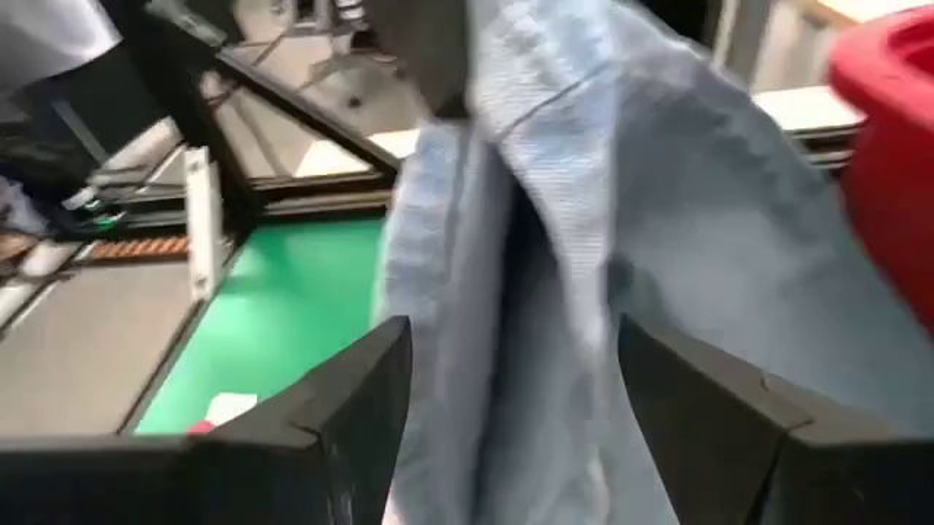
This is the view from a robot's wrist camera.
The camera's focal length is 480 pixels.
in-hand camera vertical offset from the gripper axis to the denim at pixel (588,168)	41 millimetres up
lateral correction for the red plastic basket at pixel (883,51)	176 millimetres to the right
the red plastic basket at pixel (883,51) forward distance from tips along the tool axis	135 millimetres
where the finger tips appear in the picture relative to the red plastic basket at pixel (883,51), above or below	below
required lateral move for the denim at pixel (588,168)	right
